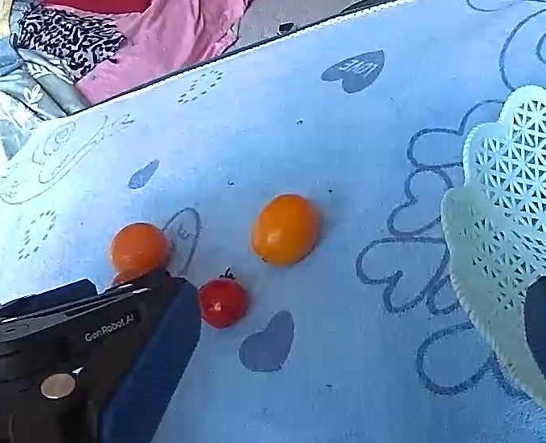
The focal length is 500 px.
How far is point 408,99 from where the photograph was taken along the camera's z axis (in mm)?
352

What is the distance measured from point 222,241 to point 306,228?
7.7cm

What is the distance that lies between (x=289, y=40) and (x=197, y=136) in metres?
0.191

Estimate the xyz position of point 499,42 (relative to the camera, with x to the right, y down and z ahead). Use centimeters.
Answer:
(17.6, -14.0, 34.2)

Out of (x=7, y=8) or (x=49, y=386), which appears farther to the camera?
(x=7, y=8)

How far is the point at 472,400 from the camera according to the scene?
0.180 m

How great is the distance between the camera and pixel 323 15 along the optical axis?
1.601 m

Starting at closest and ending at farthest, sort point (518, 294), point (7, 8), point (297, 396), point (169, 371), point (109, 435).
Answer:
point (109, 435), point (169, 371), point (518, 294), point (297, 396), point (7, 8)

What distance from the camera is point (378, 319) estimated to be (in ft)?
0.766

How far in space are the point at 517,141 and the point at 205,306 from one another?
181mm

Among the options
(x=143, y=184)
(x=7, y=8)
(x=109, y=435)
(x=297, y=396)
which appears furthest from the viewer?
(x=7, y=8)

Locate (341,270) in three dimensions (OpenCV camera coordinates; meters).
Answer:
(0.037, 0.027, 0.268)

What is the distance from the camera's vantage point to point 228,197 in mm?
366

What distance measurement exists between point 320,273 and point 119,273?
0.142 m

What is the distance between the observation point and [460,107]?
0.316m

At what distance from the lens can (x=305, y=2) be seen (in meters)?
1.805

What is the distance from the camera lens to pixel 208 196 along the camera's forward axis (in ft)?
1.237

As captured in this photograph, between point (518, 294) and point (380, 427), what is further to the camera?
point (380, 427)

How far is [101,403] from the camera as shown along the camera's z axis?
0.077 metres

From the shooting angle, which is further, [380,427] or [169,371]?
[380,427]

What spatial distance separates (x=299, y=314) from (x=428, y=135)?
0.149 meters

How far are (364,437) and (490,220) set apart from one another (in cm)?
10.6

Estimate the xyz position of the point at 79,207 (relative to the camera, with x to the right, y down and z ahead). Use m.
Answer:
(-0.187, -0.009, 0.452)
